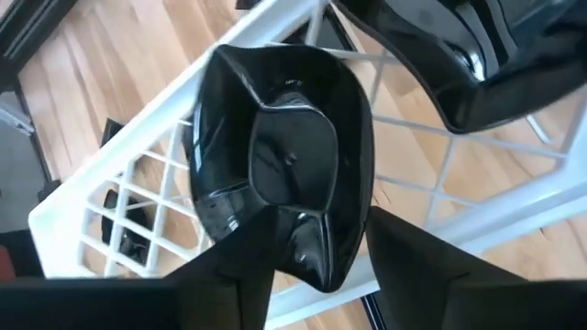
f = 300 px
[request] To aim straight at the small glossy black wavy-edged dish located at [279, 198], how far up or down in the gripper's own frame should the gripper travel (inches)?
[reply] The small glossy black wavy-edged dish located at [279, 198] is 0.2 inches up.
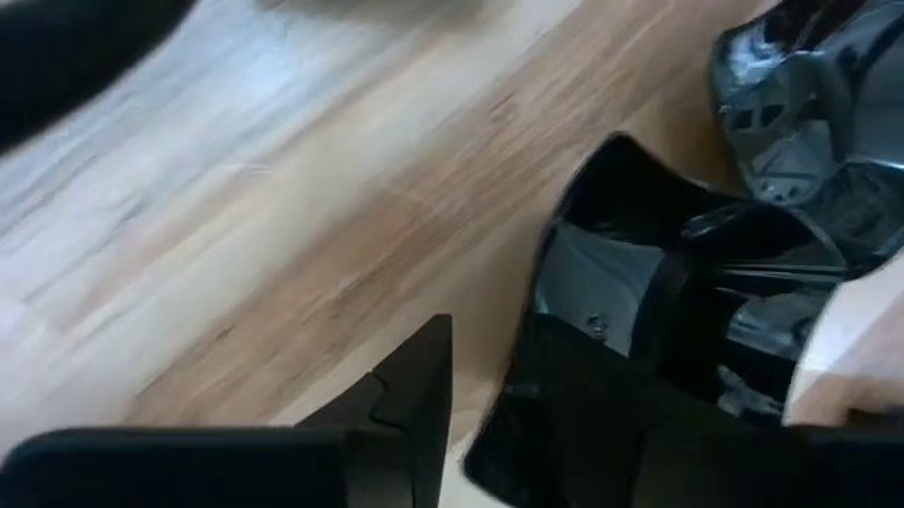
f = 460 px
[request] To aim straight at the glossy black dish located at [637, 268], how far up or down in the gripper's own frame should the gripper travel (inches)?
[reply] The glossy black dish located at [637, 268] is 0.6 inches up.
